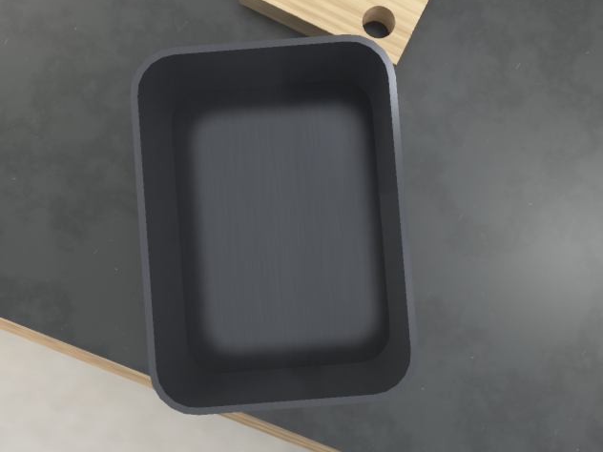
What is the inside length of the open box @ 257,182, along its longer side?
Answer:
30.6 centimetres
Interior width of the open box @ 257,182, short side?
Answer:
21.9 centimetres
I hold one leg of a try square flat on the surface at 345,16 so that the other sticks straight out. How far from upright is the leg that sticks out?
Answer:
0°
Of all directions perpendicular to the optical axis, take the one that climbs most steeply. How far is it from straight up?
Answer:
89°
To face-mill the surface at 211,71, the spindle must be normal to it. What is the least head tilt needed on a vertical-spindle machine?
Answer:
90°
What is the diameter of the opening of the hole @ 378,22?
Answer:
3.4 centimetres
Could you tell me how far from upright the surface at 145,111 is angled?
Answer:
0°
